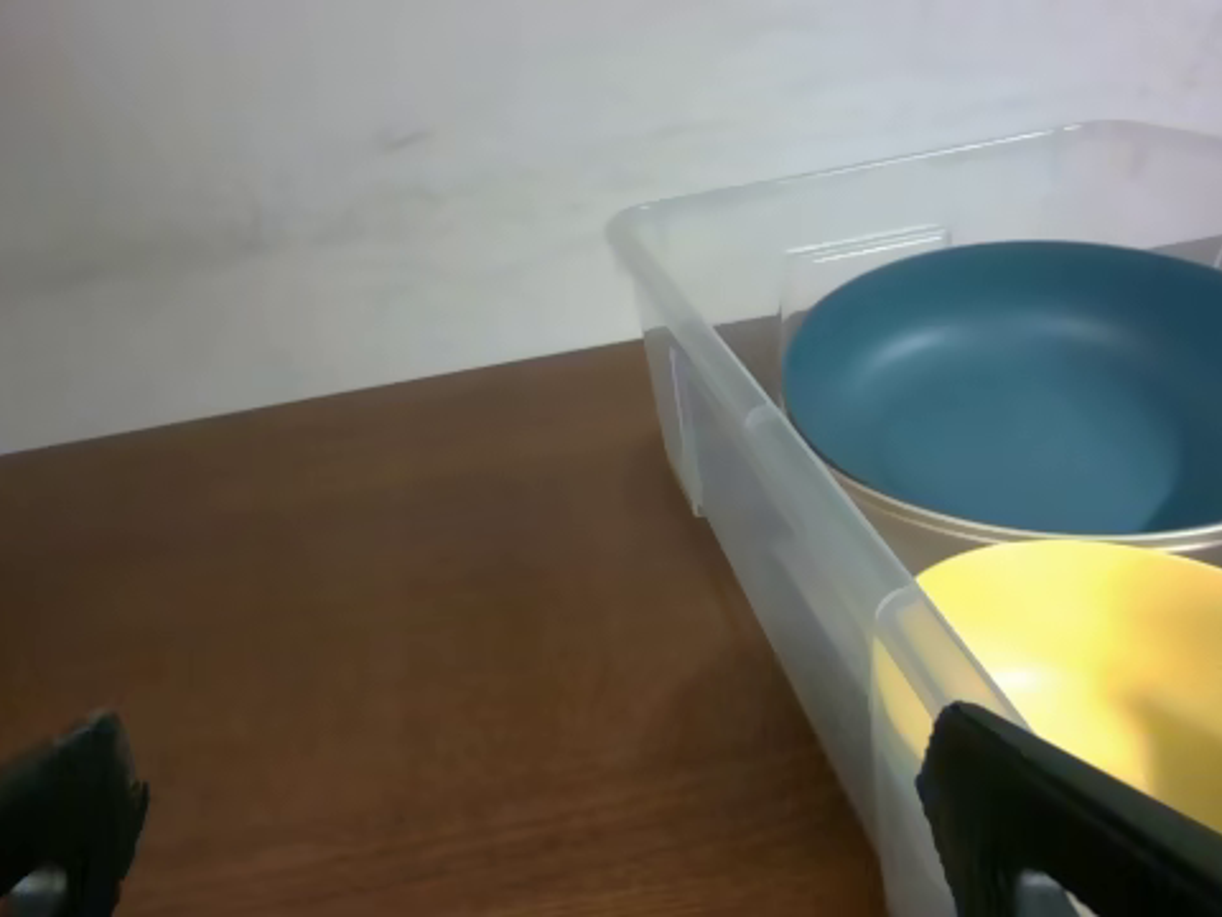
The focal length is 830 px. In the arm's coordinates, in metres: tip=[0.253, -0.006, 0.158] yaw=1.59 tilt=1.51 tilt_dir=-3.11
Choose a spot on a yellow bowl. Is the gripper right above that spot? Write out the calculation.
Yellow bowl: at (1149, 689)
Spot straight below the gripper: below the image
Gap right in the image ~ 0.167 m
Gap up in the image ~ 0.117 m
Image right, in the arm's axes = (cos(yaw), sin(yaw)) = (cos(1.59), sin(1.59)) = (-0.019, 1.000)
Image up, in the arm's axes = (-sin(yaw), cos(yaw)) = (-1.000, -0.019)
Move = gap right * image right + gap up * image up = 0.167 * (-0.019, 1.000) + 0.117 * (-1.000, -0.019) = (-0.120, 0.165) m
Target = tip + move = (0.253, -0.006) + (-0.120, 0.165) = (0.133, 0.159) m
Distance to move = sqrt((-0.120)**2 + 0.165**2) = 0.204 m
Lined up (within 0.02 m)? 0.204 >= 0.02, so no
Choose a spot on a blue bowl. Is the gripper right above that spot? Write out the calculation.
Blue bowl: at (1060, 383)
Spot straight below the gripper: below the image
Gap right in the image ~ 0.231 m
Gap up in the image ~ 0.293 m
Image right, in the arm's axes = (cos(yaw), sin(yaw)) = (cos(1.59), sin(1.59)) = (-0.019, 1.000)
Image up, in the arm's axes = (-sin(yaw), cos(yaw)) = (-1.000, -0.019)
Move = gap right * image right + gap up * image up = 0.231 * (-0.019, 1.000) + 0.293 * (-1.000, -0.019) = (-0.297, 0.225) m
Target = tip + move = (0.253, -0.006) + (-0.297, 0.225) = (-0.044, 0.219) m
Distance to move = sqrt((-0.297)**2 + 0.225**2) = 0.373 m
Lined up (within 0.02 m)? 0.373 >= 0.02, so no
